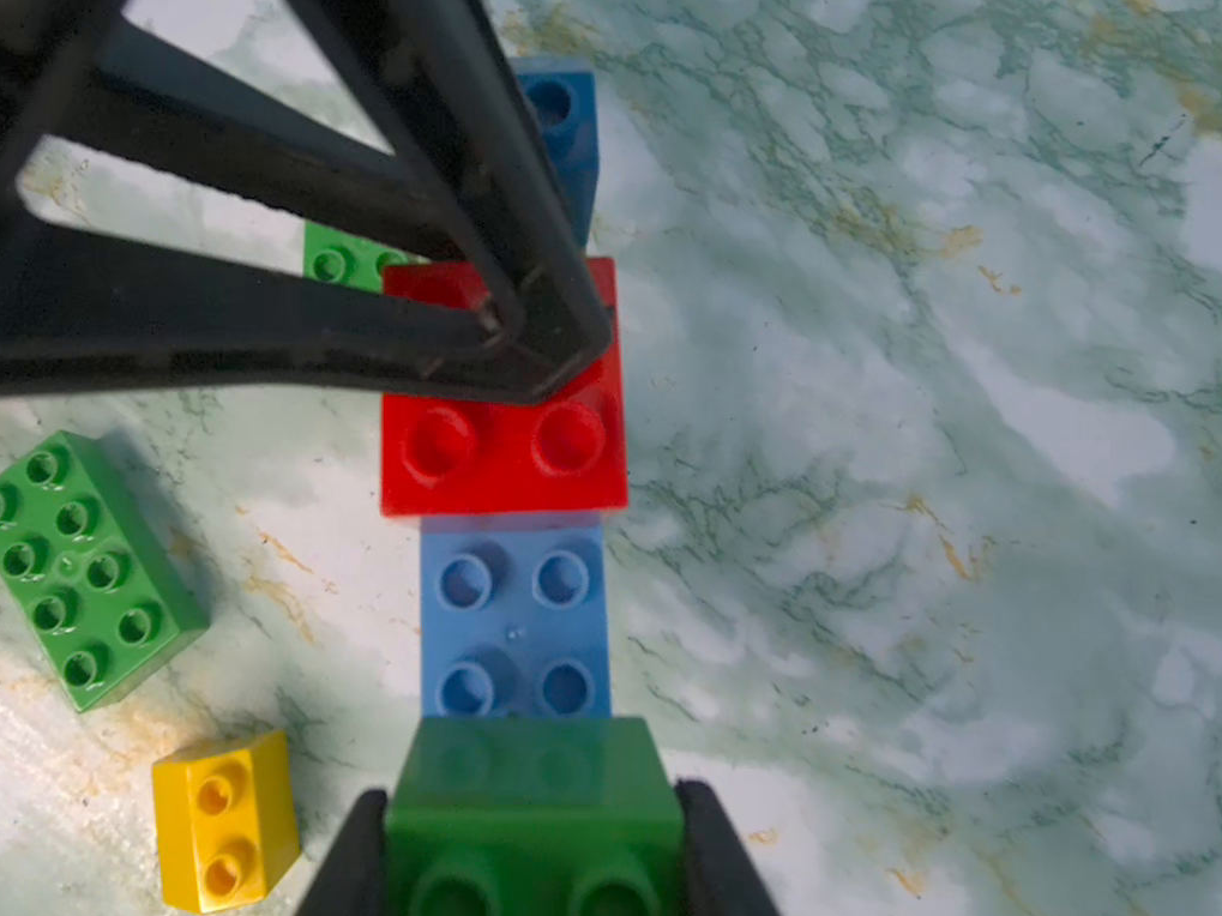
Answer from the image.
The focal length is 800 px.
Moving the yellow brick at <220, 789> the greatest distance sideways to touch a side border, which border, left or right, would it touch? right
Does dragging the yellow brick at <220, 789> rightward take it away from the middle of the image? no
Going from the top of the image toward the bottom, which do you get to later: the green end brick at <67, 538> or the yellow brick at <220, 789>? the yellow brick
